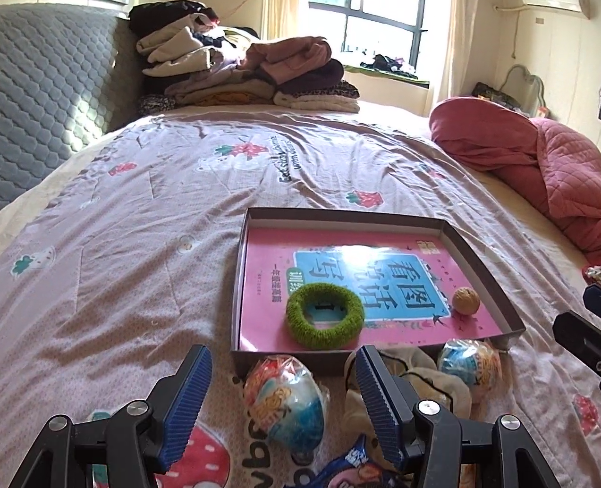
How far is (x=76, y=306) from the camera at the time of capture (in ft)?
0.782

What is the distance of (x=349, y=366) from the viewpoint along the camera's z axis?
0.654ft

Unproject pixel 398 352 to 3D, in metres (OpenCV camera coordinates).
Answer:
(0.073, 0.078, 0.196)

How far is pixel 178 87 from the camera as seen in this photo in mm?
1095

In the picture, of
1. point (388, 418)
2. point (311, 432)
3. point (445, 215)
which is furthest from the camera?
point (445, 215)

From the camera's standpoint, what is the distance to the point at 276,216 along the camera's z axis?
396mm

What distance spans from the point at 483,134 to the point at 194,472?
1040mm

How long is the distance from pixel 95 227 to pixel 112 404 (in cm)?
28.8

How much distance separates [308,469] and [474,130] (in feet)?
3.247

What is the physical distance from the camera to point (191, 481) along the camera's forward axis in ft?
0.441

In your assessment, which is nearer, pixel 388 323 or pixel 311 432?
pixel 311 432

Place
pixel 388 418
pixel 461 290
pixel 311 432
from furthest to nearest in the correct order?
pixel 461 290, pixel 311 432, pixel 388 418

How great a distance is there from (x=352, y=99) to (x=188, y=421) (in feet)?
4.554

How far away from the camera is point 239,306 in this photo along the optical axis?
0.877 ft

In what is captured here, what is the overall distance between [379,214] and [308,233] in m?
0.109

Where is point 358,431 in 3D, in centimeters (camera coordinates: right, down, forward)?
(4.1, 12.4, 16.3)

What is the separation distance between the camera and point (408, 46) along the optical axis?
9.358 feet

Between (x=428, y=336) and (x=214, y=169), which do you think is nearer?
(x=428, y=336)

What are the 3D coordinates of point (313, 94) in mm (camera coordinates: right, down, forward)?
(64, -659, 1159)

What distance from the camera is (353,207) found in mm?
482

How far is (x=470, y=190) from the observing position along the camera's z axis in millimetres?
610

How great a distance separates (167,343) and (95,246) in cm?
20.5

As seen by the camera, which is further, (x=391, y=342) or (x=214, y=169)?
(x=214, y=169)
